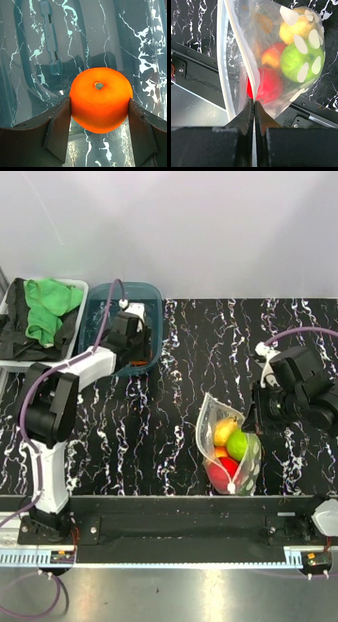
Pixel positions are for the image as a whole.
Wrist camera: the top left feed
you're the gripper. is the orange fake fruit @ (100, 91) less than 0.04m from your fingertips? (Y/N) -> Y
